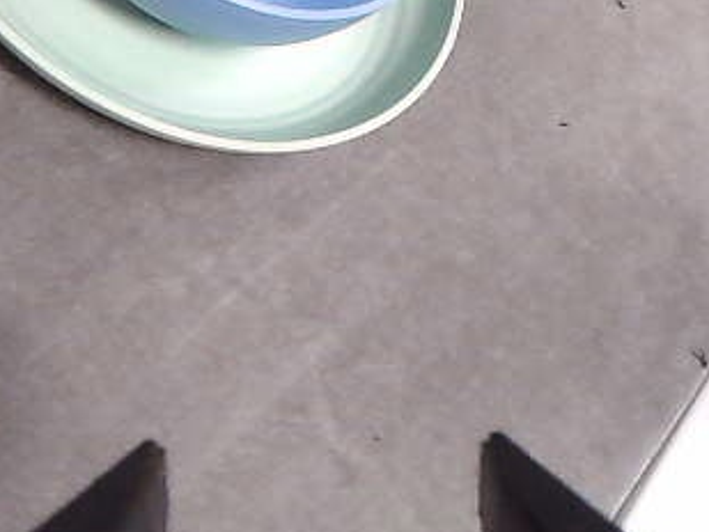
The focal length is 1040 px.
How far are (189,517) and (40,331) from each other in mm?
67

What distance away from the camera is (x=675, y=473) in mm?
390

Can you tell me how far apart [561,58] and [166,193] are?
0.640 feet

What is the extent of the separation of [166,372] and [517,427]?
0.127m

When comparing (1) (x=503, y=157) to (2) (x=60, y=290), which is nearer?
(2) (x=60, y=290)

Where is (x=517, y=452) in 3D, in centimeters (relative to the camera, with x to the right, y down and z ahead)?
(1.8, 2.1, 11.8)

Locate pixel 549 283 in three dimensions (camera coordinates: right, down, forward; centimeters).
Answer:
(7.3, 0.6, 39.4)

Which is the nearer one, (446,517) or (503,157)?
(446,517)

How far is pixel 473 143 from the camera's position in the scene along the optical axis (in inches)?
15.74

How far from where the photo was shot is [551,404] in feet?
1.229

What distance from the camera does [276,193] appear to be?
0.349 m

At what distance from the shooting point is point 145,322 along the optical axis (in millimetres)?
311

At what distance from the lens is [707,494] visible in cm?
39.4

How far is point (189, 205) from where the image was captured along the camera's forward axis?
33.1 cm

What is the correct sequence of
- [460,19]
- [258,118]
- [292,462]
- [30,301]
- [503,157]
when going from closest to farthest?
[30,301] → [292,462] → [258,118] → [460,19] → [503,157]

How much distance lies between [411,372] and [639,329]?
10.7 cm

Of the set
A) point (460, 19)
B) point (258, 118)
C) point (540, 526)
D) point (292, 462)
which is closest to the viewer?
point (540, 526)

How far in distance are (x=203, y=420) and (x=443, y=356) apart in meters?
0.091

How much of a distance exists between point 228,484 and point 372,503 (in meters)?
0.048

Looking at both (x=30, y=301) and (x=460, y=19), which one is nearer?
(x=30, y=301)

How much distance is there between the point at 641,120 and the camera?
1.475ft

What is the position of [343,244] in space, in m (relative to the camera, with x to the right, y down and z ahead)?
(-0.004, -0.007, 0.354)

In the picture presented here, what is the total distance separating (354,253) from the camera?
356 mm
